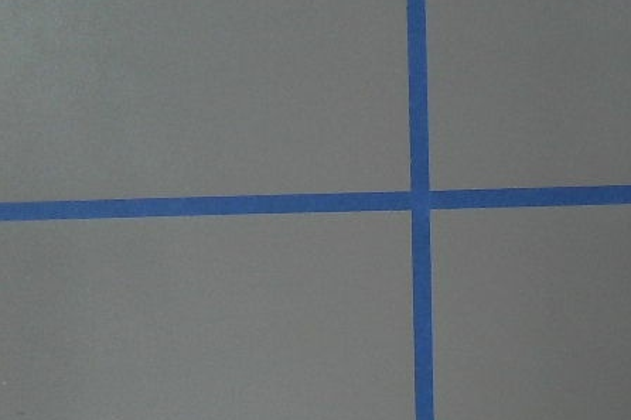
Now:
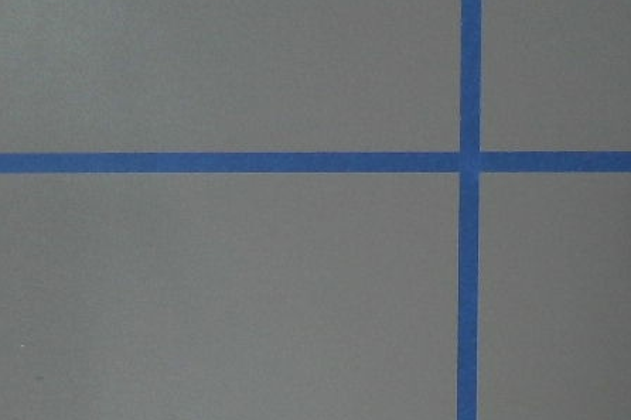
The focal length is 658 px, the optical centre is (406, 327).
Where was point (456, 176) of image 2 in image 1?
[408, 213]
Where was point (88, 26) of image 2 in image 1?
[63, 84]
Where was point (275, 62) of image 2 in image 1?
[237, 114]
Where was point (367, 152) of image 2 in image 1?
[325, 193]
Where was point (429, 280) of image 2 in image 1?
[386, 311]
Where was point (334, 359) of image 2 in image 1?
[299, 388]
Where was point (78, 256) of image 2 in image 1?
[56, 297]
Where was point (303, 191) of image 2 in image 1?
[266, 231]
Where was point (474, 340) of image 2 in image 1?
[430, 365]
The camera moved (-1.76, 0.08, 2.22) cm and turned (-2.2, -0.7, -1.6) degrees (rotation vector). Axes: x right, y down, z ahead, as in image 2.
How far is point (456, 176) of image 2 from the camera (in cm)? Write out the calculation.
Same point in image 1: (408, 213)
Lens distortion: small
With the camera's turn undone = (408, 213) rotated by (2.2, 0.7, 1.6) degrees = (420, 187)
Disparity in x = 420 - 456 = -36 px
Pixels from centre = 420 - 406 = 14 px
Depth = (focal length * move right - pixels from centre * move ahead) / disparity = (658 * (-1.76) - 14 * 2.22) / (-36) = (-1158.08 - 31.08) / (-36) = -1189.16 / (-36) = 33.0 cm
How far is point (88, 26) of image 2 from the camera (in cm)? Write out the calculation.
Same point in image 1: (63, 84)
Lens distortion: small
With the camera's turn undone = (63, 84) rotated by (2.2, 0.7, 1.6) degrees = (75, 47)
Disparity in y = 47 - 26 = 21 px
Pixels from centre = 47 - 327 = -280 px
Depth = (focal length * move down - pixels from centre * move ahead) / disparity = (658 * 0.08 - (-280) * 2.22) / 21 = (52.64 - (-621.6)) / 21 = 674.24 / 21 = 32.1 cm
